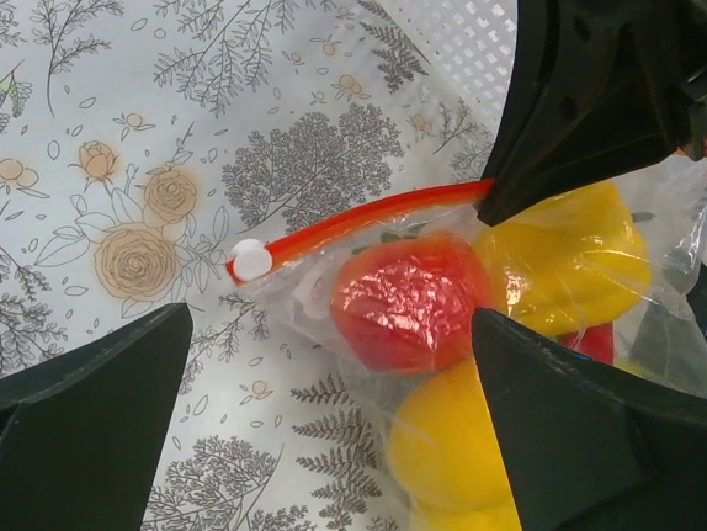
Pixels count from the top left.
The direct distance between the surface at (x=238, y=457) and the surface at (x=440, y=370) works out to 11.8 centimetres.
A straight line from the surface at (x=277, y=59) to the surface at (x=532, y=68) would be 17.8 centimetres long.
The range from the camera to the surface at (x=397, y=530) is 29.1 centimetres.
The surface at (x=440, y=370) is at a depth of 22.3 centimetres.
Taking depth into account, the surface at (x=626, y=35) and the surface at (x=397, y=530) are 27.6 centimetres apart.
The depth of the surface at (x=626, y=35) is 13.3 centimetres.
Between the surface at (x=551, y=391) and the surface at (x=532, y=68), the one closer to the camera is the surface at (x=551, y=391).
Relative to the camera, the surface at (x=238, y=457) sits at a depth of 25.3 centimetres.
